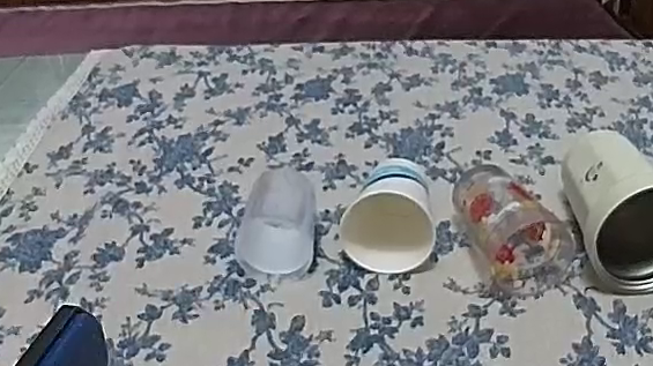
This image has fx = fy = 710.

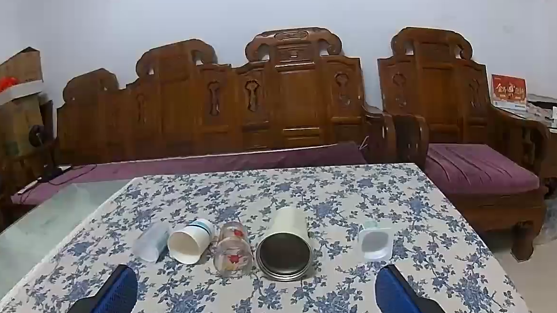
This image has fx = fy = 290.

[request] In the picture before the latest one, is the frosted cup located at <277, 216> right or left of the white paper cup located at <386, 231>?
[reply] left
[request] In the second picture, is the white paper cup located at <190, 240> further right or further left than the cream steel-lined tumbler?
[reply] left
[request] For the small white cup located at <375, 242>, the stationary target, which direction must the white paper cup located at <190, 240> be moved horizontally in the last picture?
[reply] right
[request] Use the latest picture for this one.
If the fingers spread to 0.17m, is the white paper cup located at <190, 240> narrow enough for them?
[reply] yep
